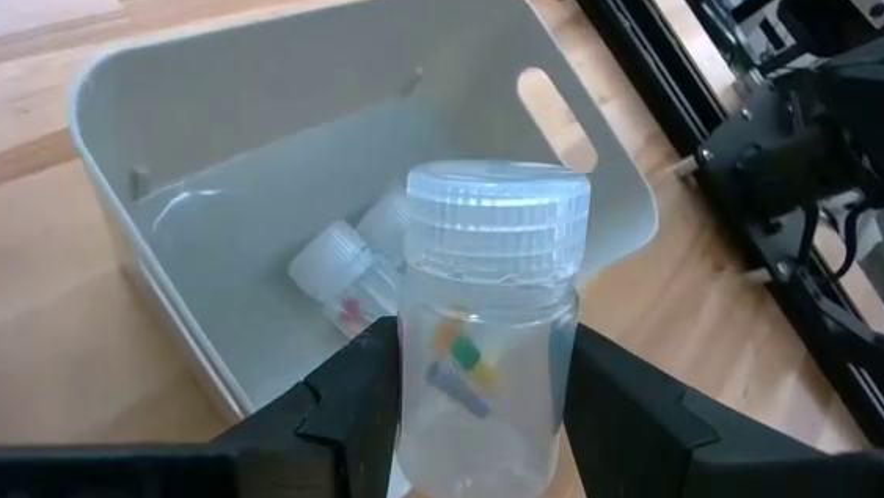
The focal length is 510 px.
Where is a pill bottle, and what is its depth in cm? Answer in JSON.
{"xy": [500, 209], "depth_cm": 8.7}
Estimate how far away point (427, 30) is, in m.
0.229
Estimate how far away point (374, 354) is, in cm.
8.8
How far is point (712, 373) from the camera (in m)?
0.356
